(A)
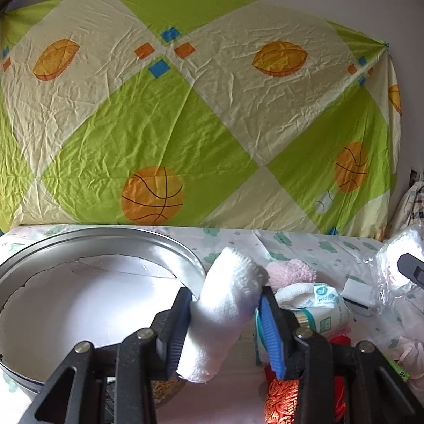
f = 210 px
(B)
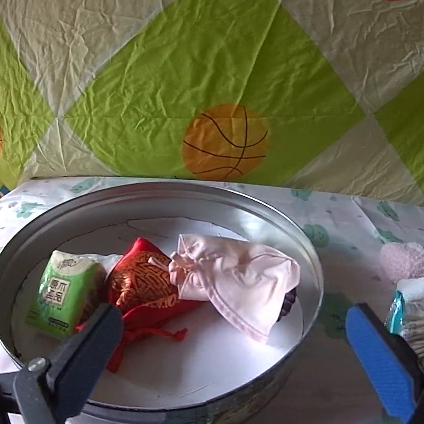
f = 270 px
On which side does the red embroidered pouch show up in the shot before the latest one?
Right
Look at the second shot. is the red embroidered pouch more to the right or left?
Left
